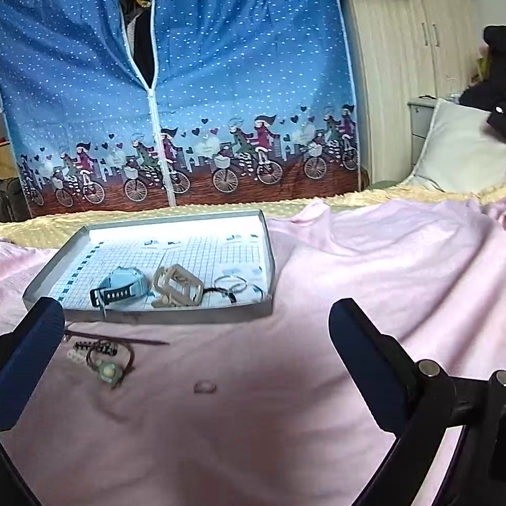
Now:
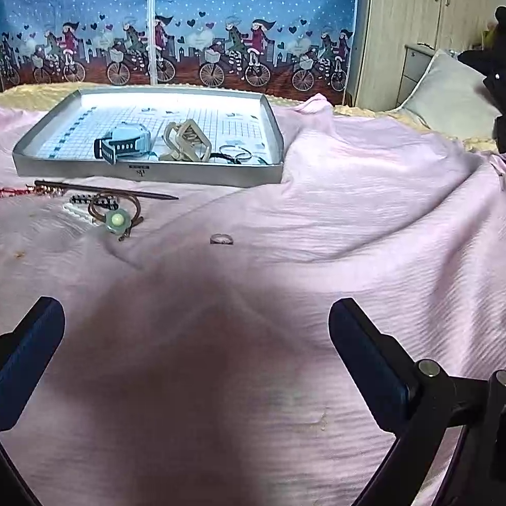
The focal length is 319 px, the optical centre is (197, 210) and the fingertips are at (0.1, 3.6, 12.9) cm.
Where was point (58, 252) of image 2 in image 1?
[55, 403]
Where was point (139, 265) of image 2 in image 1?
[124, 417]
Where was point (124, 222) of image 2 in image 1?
[115, 373]
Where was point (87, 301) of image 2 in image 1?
[74, 453]
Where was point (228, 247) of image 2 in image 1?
[212, 395]
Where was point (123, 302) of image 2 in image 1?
[106, 450]
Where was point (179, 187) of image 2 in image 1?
[173, 330]
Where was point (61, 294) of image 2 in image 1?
[53, 444]
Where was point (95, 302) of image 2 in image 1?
[81, 455]
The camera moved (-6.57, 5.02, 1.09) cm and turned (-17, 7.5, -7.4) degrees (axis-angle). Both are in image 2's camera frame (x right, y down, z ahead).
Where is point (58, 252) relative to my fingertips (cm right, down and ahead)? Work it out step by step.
Same point in image 1: (55, 403)
Lens distortion: too large to triangulate
Depth ≈ 22.8 cm
Right of the camera ≈ -10.7 cm
Down from the camera ≈ 3.3 cm
From the fingertips = (right, down, depth) − fingertips = (-10.7, 3.3, 22.8) − (0.1, 3.6, 12.9) = (-10.8, -0.3, 9.9) cm
Would closing now pinch that exact spot? no
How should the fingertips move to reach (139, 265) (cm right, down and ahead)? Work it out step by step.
Same point in image 1: (124, 417)
Lens distortion: too large to triangulate
Depth ≈ 24.3 cm
Right of the camera = (x − centre x) × depth ÷ focal length = (139 − 197) × 24.3 ÷ 319 = -4.4 cm
Down from the camera = (y − centre y) × depth ÷ focal length = (265 − 210) × 24.3 ÷ 319 = 4.2 cm
From the fingertips = (right, down, depth) − fingertips = (-4.4, 4.2, 24.3) − (0.1, 3.6, 12.9) = (-4.5, 0.6, 11.4) cm
Would closing now pinch that exact spot? no
